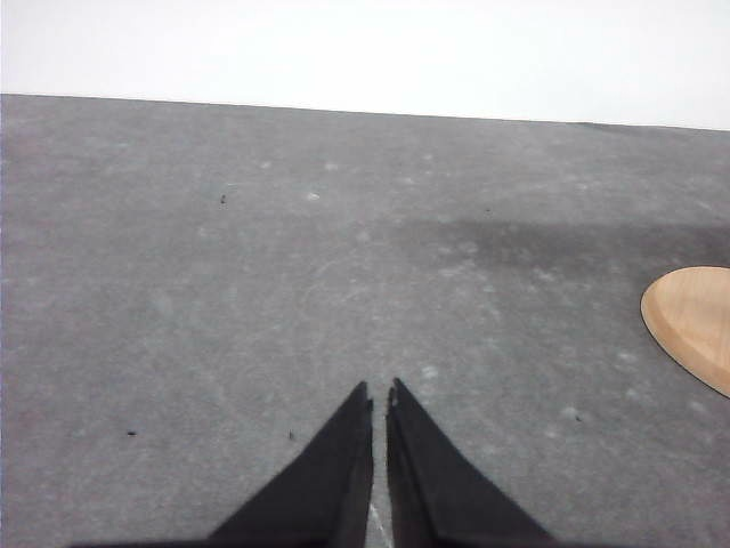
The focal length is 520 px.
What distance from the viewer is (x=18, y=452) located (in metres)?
0.228

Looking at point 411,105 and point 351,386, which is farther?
point 411,105

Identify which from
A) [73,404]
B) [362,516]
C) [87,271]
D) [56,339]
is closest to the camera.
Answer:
[362,516]

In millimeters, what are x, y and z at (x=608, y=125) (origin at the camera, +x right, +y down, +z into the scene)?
(327, -212, 746)

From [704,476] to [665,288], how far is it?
152 mm

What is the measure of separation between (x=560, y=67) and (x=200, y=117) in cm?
47.3

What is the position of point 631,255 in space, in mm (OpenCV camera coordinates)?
(206, -15, 427)

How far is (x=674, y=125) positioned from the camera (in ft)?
2.497

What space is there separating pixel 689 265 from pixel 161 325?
0.396 meters

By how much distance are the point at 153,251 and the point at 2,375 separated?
130mm

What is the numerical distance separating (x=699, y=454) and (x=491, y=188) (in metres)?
0.318

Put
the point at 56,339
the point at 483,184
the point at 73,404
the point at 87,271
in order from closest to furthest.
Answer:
the point at 73,404
the point at 56,339
the point at 87,271
the point at 483,184

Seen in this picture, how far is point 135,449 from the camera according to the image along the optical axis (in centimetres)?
23.4

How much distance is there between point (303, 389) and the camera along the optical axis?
0.272 metres

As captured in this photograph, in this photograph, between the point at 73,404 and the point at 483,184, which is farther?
the point at 483,184

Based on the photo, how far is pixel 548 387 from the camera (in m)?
0.289

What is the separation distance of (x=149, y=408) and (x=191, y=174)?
0.291 metres

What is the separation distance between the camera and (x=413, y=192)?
49.5 centimetres

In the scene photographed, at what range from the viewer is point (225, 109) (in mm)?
665

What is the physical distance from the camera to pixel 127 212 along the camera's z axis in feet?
1.362

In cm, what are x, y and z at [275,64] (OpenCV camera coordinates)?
(-13.2, -26.5, 66.1)

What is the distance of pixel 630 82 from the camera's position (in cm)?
72.0

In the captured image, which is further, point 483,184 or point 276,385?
point 483,184
